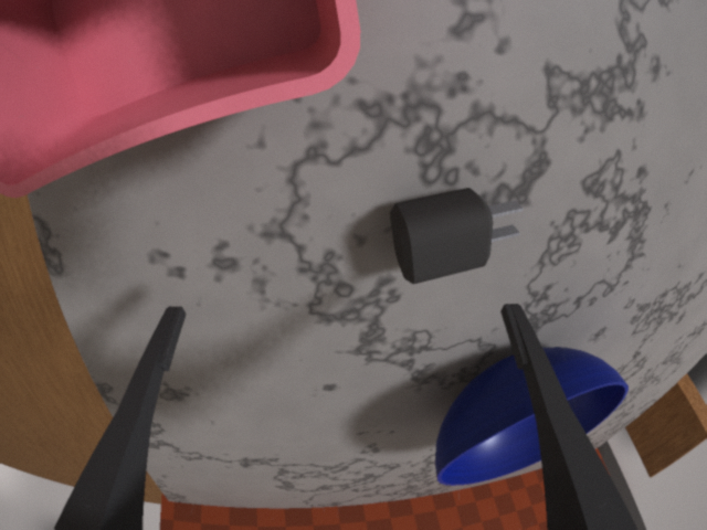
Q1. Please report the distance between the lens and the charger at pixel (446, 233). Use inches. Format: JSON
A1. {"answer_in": 5.0}

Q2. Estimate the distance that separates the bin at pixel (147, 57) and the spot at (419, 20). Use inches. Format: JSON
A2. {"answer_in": 3.5}

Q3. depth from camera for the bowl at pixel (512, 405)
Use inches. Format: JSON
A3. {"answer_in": 7.0}

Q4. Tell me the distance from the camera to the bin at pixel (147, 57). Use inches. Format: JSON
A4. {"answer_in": 3.5}

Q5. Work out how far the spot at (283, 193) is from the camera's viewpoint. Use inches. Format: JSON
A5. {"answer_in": 5.3}

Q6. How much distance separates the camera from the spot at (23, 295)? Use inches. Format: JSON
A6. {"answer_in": 41.3}

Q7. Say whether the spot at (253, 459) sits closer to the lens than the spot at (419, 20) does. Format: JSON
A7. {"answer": false}

